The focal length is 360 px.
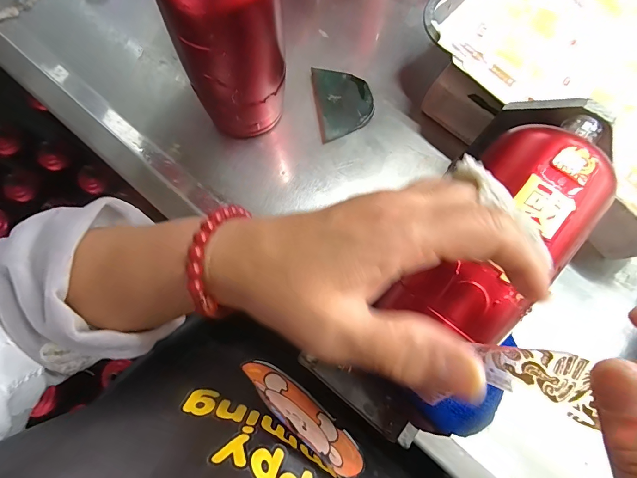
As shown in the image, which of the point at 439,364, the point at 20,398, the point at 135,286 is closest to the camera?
the point at 439,364

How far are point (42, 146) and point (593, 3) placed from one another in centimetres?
92.4

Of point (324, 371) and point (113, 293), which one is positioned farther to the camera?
point (324, 371)

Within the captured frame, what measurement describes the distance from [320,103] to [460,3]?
164 millimetres

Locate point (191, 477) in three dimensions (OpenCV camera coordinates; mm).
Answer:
(-60, 112, 170)

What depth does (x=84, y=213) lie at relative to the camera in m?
0.22

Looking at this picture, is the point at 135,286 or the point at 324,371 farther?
the point at 324,371

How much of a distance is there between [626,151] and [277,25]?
0.33m

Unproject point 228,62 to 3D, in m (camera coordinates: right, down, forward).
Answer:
(-0.068, -0.133, 0.274)

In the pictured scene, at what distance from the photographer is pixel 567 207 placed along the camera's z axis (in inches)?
8.31

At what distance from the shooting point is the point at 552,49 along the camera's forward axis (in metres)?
0.35

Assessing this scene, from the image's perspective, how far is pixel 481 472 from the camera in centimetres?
29.0

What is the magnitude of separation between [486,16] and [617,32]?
0.438ft

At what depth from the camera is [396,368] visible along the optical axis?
129 millimetres

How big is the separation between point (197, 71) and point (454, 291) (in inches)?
9.87

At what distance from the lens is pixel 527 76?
0.33 m

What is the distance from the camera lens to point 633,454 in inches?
4.47

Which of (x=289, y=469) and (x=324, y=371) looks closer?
(x=289, y=469)

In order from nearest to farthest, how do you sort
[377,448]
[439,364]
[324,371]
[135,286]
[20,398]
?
1. [439,364]
2. [135,286]
3. [20,398]
4. [324,371]
5. [377,448]

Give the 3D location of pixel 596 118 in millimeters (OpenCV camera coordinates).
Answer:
(187, -81, 244)

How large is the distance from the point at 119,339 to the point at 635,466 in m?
0.24

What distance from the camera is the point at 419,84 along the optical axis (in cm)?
38.4

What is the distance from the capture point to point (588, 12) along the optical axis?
14.08 inches
